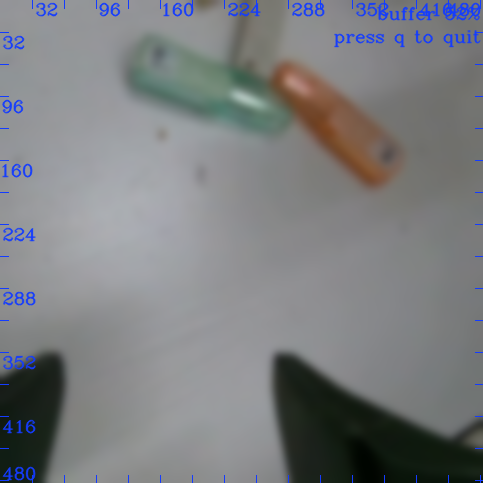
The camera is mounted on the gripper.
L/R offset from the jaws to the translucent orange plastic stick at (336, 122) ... Right by 3.4 inches
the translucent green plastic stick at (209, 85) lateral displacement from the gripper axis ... Right by 0.8 inches
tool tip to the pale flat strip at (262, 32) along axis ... 7.5 inches
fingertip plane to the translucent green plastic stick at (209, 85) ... 6.1 inches
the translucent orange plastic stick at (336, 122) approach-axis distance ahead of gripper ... 6.2 inches
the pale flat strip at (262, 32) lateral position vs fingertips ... Right by 1.9 inches
